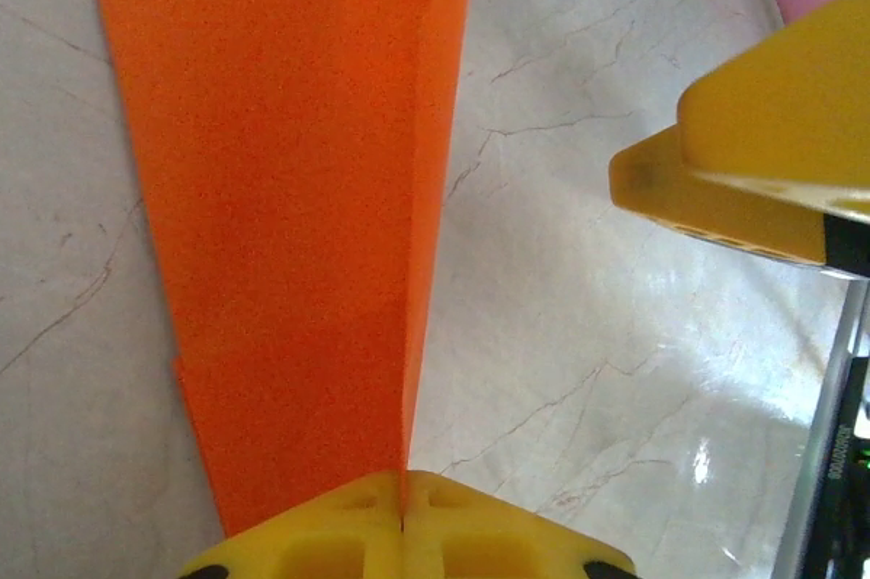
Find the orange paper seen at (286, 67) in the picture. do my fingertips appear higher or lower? Lower.
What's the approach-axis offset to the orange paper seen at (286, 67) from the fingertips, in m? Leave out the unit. 0.06
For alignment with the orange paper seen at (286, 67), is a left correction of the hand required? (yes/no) Yes.
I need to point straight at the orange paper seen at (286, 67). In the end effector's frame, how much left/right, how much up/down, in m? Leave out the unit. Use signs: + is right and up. [-0.02, 0.06]
